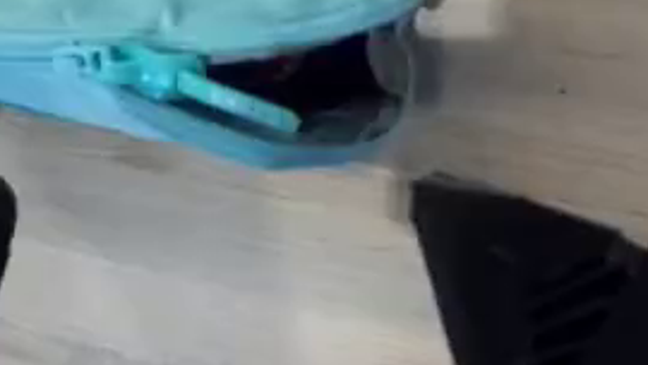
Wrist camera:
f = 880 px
<question>Given the spot at (459, 147) and the spot at (82, 286), return the one farther from the camera.</question>
<answer>Probably the spot at (82, 286).</answer>
<question>Camera distance of the spot at (262, 46) (inches)?</question>
<answer>Close to 10.0 inches.</answer>
<question>Checking: how far is the spot at (217, 130) from my camera right now (inches)?</question>
<answer>10.1 inches or so.</answer>
<question>What's the as-the-crow-flies distance from the spot at (217, 130) to the spot at (82, 286) (inches)?</question>
<answer>6.8 inches or so.</answer>
<question>The spot at (397, 22) — depth (inches)?</question>
<answer>The camera is 11.0 inches from the spot at (397, 22).</answer>
<question>does the spot at (212, 219) exceed 20 inches in distance from the camera
(Y/N)</question>
<answer>N.</answer>
